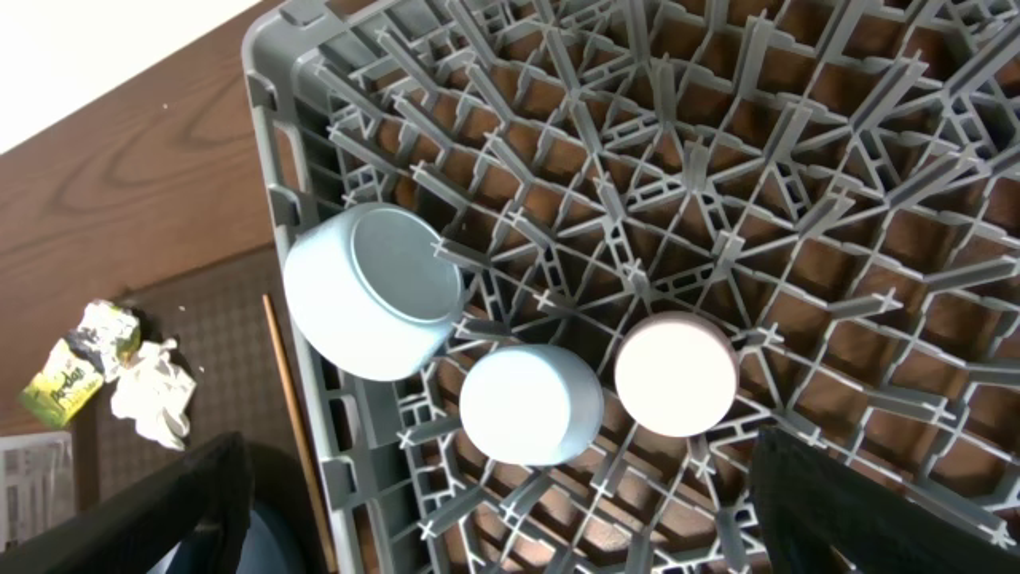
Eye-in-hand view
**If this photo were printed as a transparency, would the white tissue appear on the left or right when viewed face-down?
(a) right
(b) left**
(a) right

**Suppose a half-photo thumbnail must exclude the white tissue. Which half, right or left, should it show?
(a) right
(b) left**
(a) right

